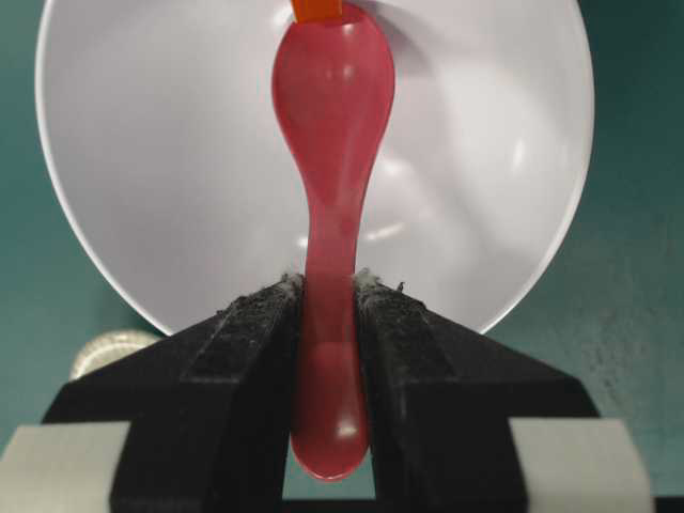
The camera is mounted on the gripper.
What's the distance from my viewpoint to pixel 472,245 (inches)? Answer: About 8 in
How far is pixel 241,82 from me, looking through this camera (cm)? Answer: About 24 cm
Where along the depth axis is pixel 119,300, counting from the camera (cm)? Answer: About 29 cm
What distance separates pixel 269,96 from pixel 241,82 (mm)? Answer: About 11 mm
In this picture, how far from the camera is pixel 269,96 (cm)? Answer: About 24 cm
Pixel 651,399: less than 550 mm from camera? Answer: Yes
